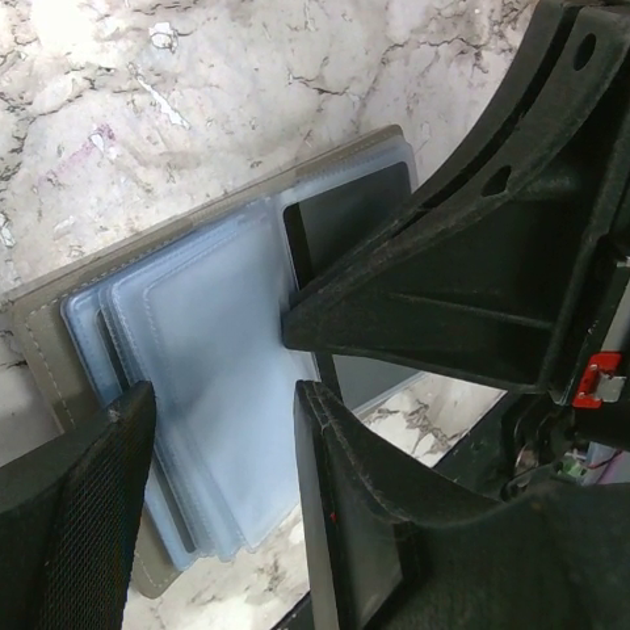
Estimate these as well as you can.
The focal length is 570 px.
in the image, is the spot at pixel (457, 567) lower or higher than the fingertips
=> lower
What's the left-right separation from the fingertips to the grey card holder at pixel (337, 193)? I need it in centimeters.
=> right: 3.7
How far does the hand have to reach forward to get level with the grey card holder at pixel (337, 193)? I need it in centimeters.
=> 7.6
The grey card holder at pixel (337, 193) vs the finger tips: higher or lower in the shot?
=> higher
